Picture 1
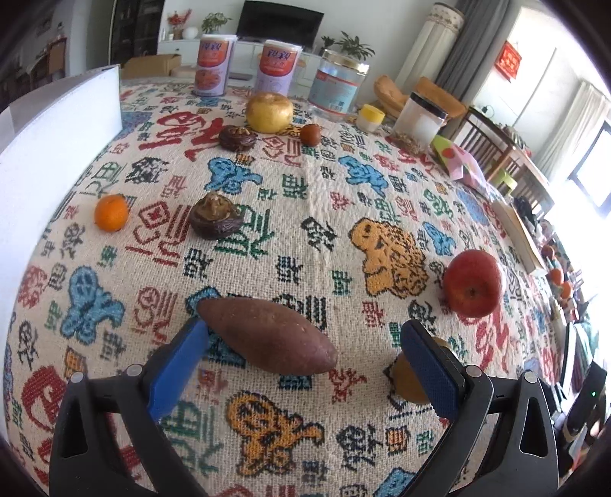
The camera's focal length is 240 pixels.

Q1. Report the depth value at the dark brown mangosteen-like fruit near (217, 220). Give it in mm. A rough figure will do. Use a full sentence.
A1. From where the picture was taken, the dark brown mangosteen-like fruit near (217, 220) is about 157 millimetres away.

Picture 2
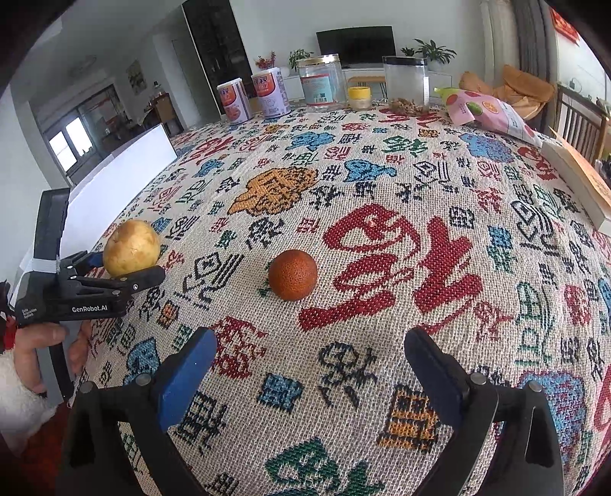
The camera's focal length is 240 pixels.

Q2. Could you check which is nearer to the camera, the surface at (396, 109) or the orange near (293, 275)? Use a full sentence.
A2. Comparing the surface at (396, 109) and the orange near (293, 275), the smaller distance from the camera belongs to the orange near (293, 275).

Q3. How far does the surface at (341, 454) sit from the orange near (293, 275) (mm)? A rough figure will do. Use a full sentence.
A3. As the crow flies, the orange near (293, 275) to the surface at (341, 454) is 104 millimetres.

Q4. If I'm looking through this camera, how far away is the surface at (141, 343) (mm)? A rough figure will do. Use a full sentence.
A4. Along the camera's viewing axis, the surface at (141, 343) is 151 millimetres out.

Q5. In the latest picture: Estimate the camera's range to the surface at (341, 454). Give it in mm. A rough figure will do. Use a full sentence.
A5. The image puts the surface at (341, 454) at a depth of 88 millimetres.

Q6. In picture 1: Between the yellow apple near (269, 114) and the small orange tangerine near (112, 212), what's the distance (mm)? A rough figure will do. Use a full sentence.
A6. Between the yellow apple near (269, 114) and the small orange tangerine near (112, 212), the distance is 213 millimetres.

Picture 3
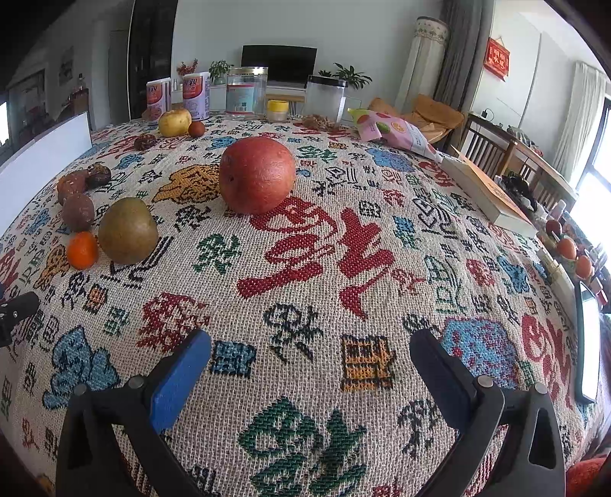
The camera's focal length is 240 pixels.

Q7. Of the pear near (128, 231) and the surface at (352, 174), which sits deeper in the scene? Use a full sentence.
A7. Between the surface at (352, 174) and the pear near (128, 231), the one that lies farther from the camera is the surface at (352, 174).

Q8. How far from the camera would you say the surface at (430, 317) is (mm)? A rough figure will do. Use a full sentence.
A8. The depth of the surface at (430, 317) is 148 millimetres.

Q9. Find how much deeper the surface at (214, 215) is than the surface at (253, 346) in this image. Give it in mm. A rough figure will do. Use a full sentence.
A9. The surface at (214, 215) is more remote from the camera than the surface at (253, 346) by 73 millimetres.

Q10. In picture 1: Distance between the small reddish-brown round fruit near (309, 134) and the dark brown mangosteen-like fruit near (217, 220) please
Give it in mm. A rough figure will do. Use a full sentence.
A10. In the real scene, the small reddish-brown round fruit near (309, 134) and the dark brown mangosteen-like fruit near (217, 220) are separated by 193 millimetres, point to point.

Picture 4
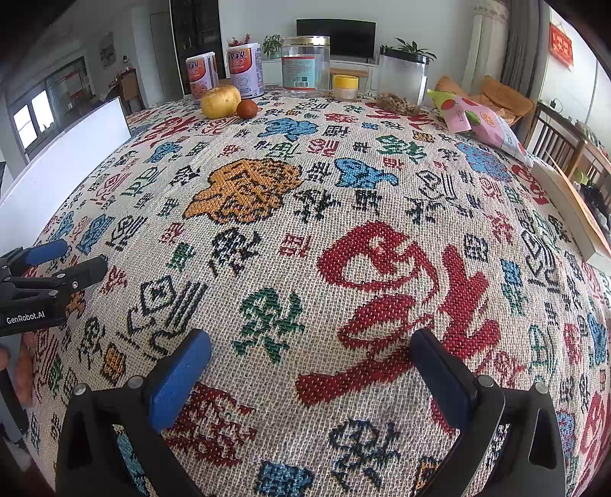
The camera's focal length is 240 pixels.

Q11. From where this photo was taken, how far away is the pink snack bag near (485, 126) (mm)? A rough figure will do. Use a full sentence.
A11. The camera sees the pink snack bag near (485, 126) at a depth of 245 millimetres.

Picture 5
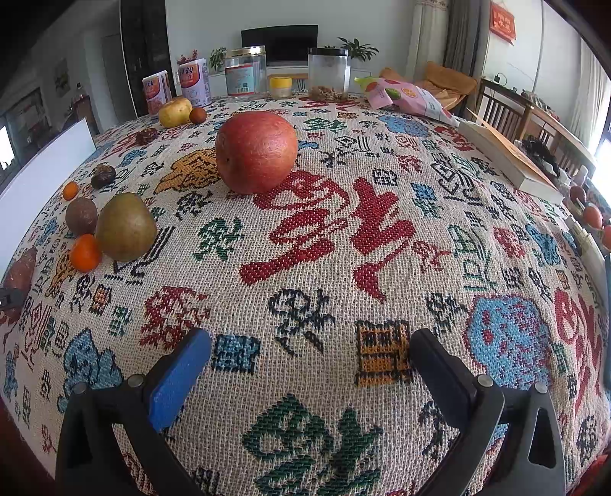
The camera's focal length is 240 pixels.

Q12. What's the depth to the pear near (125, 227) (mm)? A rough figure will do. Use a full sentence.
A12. Along the camera's viewing axis, the pear near (125, 227) is 115 millimetres out.

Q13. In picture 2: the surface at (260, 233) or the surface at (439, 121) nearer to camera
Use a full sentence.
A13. In the depth comparison of the surface at (260, 233) and the surface at (439, 121), the closer one is the surface at (260, 233).

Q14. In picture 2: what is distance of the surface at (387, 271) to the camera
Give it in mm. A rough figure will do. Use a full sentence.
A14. Relative to the camera, the surface at (387, 271) sits at a depth of 152 millimetres.

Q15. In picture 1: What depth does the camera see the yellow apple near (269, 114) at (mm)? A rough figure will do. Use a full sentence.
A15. Along the camera's viewing axis, the yellow apple near (269, 114) is 256 millimetres out.

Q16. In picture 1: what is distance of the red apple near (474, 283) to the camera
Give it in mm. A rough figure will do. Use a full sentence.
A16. The scene depth at the red apple near (474, 283) is 169 millimetres.

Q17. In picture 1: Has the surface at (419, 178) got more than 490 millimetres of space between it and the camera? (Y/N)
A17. N.

